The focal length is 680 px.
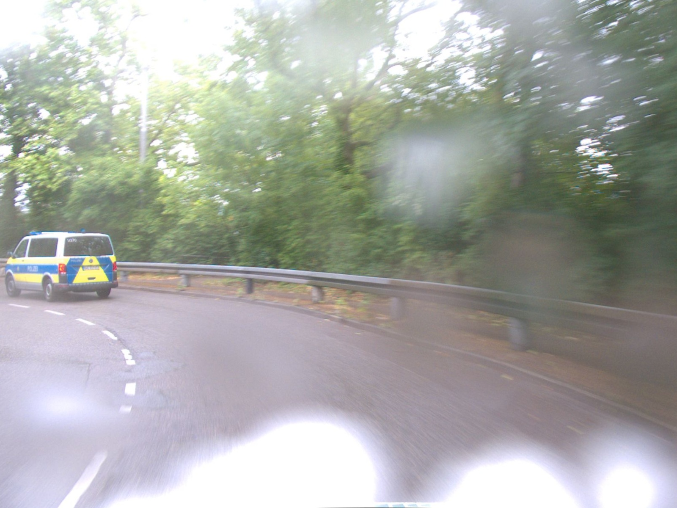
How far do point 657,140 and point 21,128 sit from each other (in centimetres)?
2850

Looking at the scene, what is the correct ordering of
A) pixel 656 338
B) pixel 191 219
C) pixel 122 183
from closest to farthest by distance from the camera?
pixel 656 338
pixel 191 219
pixel 122 183

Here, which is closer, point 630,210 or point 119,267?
point 630,210

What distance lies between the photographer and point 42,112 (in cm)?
3171

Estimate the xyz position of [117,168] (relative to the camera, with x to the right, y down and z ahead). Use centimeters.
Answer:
(-907, -334, 2853)

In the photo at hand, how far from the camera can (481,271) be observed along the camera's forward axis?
45.8 ft

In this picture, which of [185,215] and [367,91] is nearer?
[367,91]

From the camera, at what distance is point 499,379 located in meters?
7.53

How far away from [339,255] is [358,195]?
2799 mm

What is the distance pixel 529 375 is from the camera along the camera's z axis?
7595mm

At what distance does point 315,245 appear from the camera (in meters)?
21.8

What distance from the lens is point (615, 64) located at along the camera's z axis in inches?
310

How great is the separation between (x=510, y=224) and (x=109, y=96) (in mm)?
24613

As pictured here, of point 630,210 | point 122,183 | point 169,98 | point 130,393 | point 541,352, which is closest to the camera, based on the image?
point 130,393

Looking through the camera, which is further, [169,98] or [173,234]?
[169,98]

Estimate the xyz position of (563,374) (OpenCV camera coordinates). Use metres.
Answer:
(2.42, 1.23, 7.24)

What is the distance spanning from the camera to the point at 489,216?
13.1m

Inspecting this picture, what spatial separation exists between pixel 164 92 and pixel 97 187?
7.58 meters

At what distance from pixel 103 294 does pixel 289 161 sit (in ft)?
27.1

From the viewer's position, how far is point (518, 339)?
8895 mm

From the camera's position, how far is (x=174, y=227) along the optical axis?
29410 millimetres

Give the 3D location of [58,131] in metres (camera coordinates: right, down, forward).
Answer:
(-11.94, -5.01, 29.75)

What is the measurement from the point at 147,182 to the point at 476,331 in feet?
70.7
